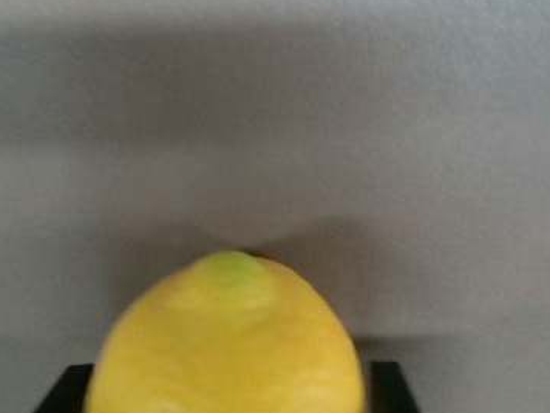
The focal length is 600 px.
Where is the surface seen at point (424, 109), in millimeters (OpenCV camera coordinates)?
(37, -24, 145)

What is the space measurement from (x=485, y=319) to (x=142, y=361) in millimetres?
91

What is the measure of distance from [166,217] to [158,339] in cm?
3.9

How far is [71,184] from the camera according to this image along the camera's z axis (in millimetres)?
155

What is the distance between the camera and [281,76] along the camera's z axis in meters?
0.145

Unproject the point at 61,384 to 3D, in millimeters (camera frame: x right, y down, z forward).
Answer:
(-50, 42, 143)

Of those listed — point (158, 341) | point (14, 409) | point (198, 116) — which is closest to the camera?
point (158, 341)

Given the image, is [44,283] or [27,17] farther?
[44,283]

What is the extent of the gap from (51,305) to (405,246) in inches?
3.81

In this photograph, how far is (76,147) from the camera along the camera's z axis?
0.499 ft

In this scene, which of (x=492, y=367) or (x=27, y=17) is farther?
(x=492, y=367)

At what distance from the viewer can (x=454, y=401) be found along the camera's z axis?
16.8 centimetres

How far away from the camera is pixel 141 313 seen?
5.31 inches

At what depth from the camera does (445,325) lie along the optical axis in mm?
162

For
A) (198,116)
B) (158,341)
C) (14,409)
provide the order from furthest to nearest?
(14,409) → (198,116) → (158,341)

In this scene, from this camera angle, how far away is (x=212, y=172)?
0.152 m

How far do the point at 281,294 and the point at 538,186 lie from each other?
71mm

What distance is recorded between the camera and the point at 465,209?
15.2 cm

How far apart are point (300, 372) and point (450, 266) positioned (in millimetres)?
56

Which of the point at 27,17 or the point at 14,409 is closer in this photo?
the point at 27,17

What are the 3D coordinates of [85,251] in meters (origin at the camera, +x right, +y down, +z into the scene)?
(-0.050, 0.012, 0.160)

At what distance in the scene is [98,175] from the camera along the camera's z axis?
0.154m

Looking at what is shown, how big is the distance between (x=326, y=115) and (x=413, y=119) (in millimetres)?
21
